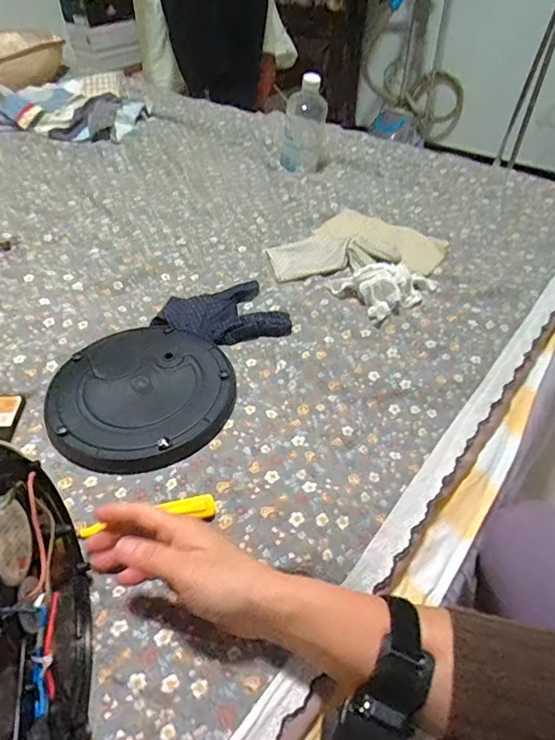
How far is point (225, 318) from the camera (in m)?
0.595
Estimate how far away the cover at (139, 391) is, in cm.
50.8
